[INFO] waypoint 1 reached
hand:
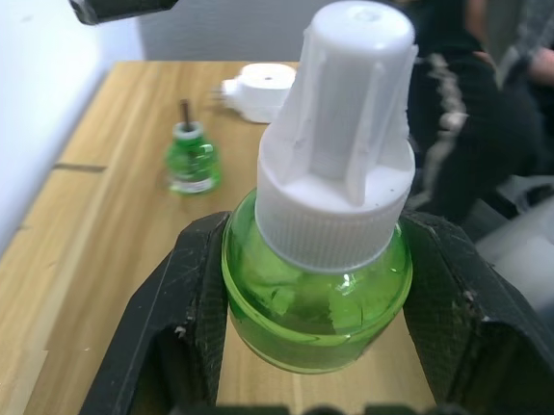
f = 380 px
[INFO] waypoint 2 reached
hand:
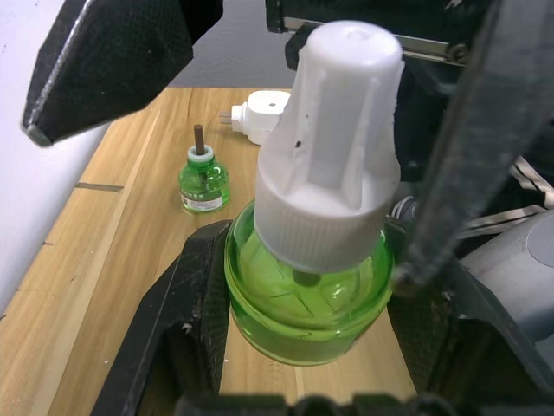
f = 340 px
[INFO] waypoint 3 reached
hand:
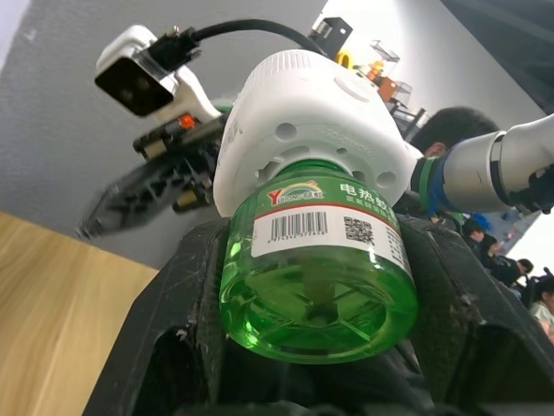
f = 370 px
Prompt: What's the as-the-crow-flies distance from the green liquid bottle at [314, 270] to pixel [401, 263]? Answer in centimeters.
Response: 1.8 cm

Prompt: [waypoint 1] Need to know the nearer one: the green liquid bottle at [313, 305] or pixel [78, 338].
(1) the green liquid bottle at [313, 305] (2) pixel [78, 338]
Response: 1

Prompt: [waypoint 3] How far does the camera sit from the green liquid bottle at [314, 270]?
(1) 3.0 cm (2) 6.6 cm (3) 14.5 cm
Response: 2

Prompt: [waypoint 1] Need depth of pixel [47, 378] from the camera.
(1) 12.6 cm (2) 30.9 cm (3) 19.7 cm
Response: 3

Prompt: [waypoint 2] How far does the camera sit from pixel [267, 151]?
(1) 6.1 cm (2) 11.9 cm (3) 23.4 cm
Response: 1

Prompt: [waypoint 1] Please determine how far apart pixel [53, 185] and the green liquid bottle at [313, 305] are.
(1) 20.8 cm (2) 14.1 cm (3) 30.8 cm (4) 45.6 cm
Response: 3

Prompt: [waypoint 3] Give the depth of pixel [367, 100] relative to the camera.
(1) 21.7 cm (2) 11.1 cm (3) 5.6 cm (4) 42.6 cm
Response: 2

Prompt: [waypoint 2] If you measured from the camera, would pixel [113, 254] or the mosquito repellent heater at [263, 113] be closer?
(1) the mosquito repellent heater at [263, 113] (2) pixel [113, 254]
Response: 2

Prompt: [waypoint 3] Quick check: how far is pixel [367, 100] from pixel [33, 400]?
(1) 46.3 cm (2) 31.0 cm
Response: 2

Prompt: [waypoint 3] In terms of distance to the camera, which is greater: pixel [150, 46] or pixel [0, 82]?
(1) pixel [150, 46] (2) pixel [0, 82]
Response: 2

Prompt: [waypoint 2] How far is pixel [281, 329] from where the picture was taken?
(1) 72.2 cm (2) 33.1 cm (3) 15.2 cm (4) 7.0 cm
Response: 4

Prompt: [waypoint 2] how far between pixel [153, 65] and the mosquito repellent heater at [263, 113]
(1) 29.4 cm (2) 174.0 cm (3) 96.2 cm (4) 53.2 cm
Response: 1

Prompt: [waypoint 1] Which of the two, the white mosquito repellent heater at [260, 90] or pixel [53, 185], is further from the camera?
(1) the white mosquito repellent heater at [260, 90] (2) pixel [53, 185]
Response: 1

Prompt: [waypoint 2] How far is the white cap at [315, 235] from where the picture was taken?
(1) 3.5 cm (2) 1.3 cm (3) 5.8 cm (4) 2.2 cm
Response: 3

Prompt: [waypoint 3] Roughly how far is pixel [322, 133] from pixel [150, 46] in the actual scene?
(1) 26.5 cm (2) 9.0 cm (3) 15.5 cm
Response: 3

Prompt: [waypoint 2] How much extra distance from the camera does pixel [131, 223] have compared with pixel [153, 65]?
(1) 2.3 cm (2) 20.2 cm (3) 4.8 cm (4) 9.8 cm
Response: 2

